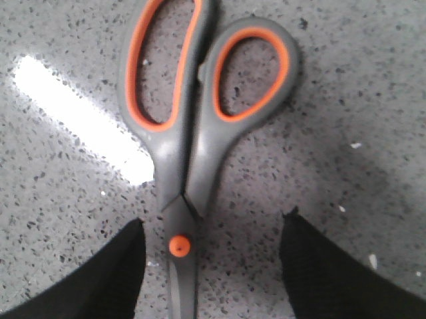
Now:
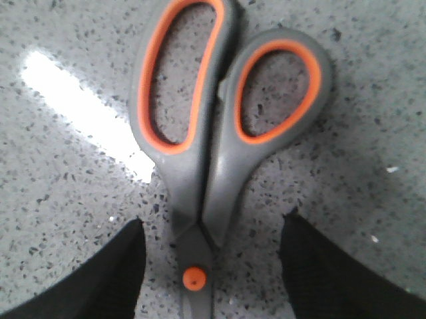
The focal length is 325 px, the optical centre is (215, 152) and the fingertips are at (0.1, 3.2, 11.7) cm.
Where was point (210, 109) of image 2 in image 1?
[191, 91]
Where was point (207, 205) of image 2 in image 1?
[190, 178]
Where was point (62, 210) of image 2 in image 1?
[57, 186]
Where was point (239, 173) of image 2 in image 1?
[218, 149]
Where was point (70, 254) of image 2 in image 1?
[66, 228]
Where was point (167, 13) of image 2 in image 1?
[150, 4]
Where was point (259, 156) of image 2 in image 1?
[236, 133]
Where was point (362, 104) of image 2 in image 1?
[327, 86]
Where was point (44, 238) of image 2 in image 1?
[41, 213]
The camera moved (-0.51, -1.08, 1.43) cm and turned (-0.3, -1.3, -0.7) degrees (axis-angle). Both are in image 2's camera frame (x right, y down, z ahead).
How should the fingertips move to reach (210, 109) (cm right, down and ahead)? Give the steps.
Same point in image 1: (191, 91)
Lens distortion: small
With the camera's turn undone = (191, 91) rotated by (0.3, 1.3, 0.7) degrees = (199, 89)
Parallax in y = 89 - 109 = -20 px
Pixels from centre = 89 - 152 = -63 px
Depth = (focal length * move down - pixels from centre * move ahead) / parallax = (325 * (-1.08) - (-63) * 1.43) / (-20) = (-351 - (-90.09)) / (-20) = -260.91 / (-20) = 13.0 cm
Right of the camera = (x - centre x) * depth / focal length = (210 - 215) * 13.0 / 325 = -0.2 cm
Down from the camera = (y - centre y) * depth / focal length = (109 - 152) * 13.0 / 325 = -1.7 cm
Offset = (right, down, depth) - fingertips = (-0.2, -1.7, 13.0) - (0.1, 3.2, 11.7) = (-0.3, -4.9, 1.3) cm
If I closed now, would that point be between the fingertips? no
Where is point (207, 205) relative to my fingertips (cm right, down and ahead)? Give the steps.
Same point in image 1: (190, 178)
Lens distortion: small
With the camera's turn undone = (190, 178) rotated by (0.3, 1.3, 0.7) degrees = (197, 176)
Parallax in y = 176 - 205 = -29 px
Pixels from centre = 176 - 152 = 24 px
Depth = (focal length * move down - pixels from centre * move ahead) / parallax = (325 * (-1.08) - 24 * 1.43) / (-29) = (-351 - 34.32) / (-29) = -385.32 / (-29) = 13.3 cm
Right of the camera = (x - centre x) * depth / focal length = (207 - 215) * 13.3 / 325 = -0.3 cm
Down from the camera = (y - centre y) * depth / focal length = (205 - 152) * 13.3 / 325 = 2.2 cm
Offset = (right, down, depth) - fingertips = (-0.3, 2.2, 13.3) - (0.1, 3.2, 11.7) = (-0.4, -1.0, 1.6) cm
If I closed now, would that point be between the fingertips? no
